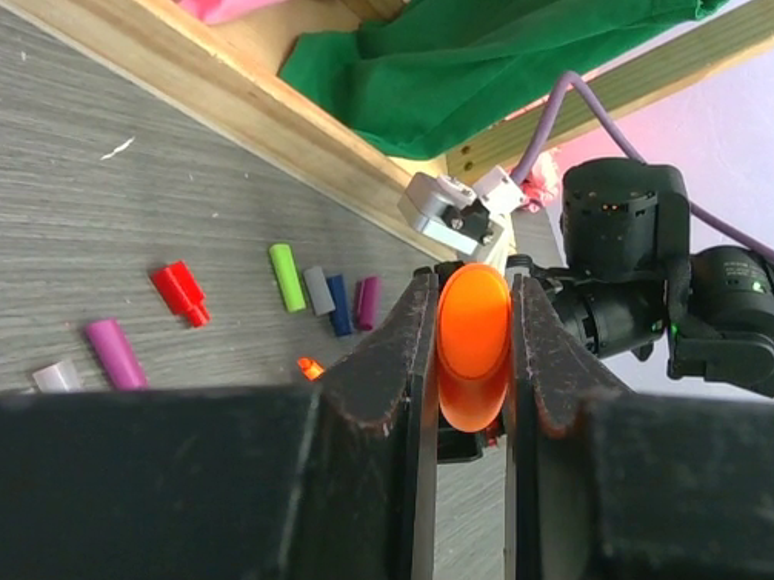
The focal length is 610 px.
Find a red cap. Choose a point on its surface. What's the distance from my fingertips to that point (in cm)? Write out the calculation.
Where the fingertips would meet: pixel (468, 289), depth ≈ 14.9 cm
Red cap: pixel (174, 280), depth ≈ 29.1 cm
Forward = object depth - fingertip depth = 29.1 - 14.9 = 14.2 cm
Right of the fingertips ≈ -14.5 cm
Down from the fingertips ≈ 1.2 cm
Distance = sqrt(forward^2 + right^2 + down^2) = sqrt(14.2^2 + (-14.5)^2 + 1.2^2) = 20.3 cm
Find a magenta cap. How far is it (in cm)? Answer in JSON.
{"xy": [105, 334], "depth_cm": 25.5}
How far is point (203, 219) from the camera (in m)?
0.335
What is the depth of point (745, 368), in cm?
32.9
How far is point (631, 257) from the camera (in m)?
0.331
